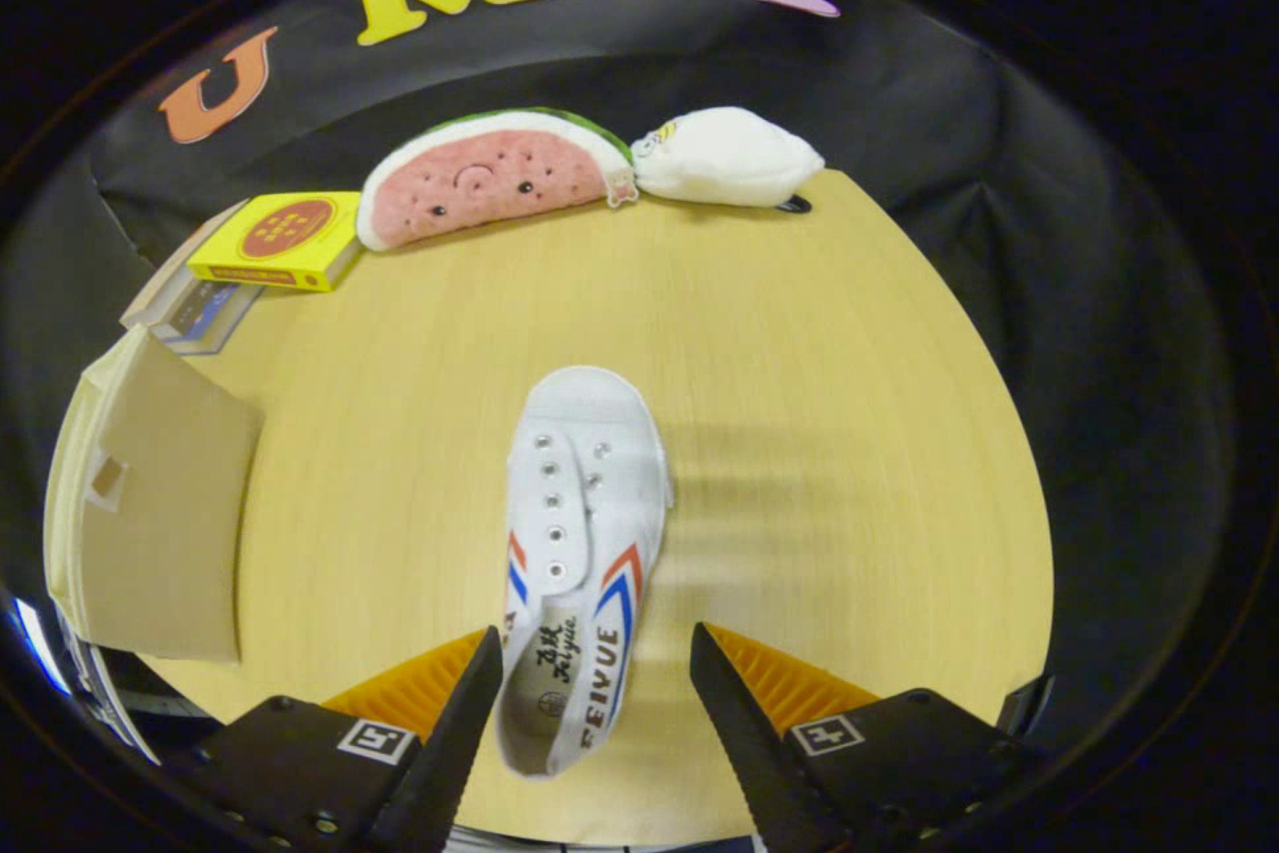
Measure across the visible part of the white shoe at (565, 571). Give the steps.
Physical size ≈ 6.0 cm
Endpoints: (508, 569), (648, 576)
Size in pixels = sqrt((648 - 508)^2 + (576 - 569)^2) = 140 px
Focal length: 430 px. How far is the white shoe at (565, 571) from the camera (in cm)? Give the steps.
Depth = focal length * physical size / size in pixels = 430 * 6.0 / 140 = 18.4 cm
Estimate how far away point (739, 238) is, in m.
0.335
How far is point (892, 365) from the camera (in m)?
0.260
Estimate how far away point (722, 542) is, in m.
0.219
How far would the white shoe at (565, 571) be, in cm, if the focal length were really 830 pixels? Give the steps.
Depth = focal length * physical size / size in pixels = 830 * 6.0 / 140 = 35.6 cm
